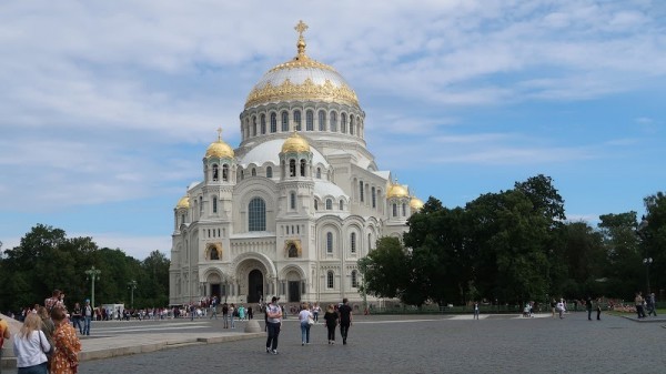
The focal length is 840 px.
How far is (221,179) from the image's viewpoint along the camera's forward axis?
77062 mm

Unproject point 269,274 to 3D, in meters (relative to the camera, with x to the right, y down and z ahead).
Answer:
(-5.59, 7.68, 73.38)

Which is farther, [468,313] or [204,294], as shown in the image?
[204,294]

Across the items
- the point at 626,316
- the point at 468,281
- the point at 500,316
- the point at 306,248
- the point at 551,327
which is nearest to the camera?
the point at 551,327

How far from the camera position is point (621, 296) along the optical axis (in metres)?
77.2

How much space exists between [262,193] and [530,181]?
963 inches

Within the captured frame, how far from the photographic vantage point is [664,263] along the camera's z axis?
202 ft

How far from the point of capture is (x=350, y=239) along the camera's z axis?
76625 millimetres

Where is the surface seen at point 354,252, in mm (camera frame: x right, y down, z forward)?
(1982, 5996, 76688)

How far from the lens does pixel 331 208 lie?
78.9 meters

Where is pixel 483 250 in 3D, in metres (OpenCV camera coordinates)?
(10.51, 4.42, 58.53)

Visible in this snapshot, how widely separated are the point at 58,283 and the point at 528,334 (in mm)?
58264

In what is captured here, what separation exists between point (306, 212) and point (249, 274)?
25.7ft

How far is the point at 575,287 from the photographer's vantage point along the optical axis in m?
77.1

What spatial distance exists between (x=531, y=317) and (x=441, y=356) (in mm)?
29415

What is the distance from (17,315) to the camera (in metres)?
77.8

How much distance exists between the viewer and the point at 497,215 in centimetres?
5722

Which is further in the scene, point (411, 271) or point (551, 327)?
point (411, 271)

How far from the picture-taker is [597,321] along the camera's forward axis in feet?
126

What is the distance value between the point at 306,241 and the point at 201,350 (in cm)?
5108

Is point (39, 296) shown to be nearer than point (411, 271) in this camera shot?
No

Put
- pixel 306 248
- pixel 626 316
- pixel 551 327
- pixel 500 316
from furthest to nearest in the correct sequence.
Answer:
pixel 306 248
pixel 500 316
pixel 626 316
pixel 551 327

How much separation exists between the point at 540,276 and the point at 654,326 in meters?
25.8
